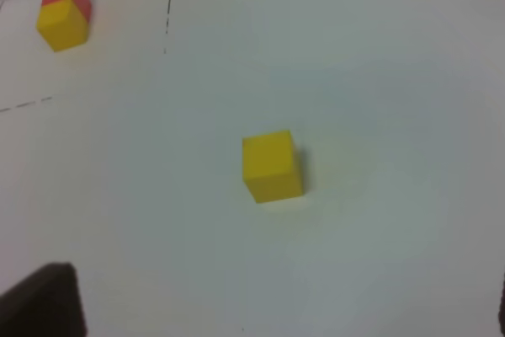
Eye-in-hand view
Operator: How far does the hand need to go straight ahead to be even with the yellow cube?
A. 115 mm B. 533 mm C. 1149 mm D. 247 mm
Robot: D.
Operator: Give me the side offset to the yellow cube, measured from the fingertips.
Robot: 1 mm to the left
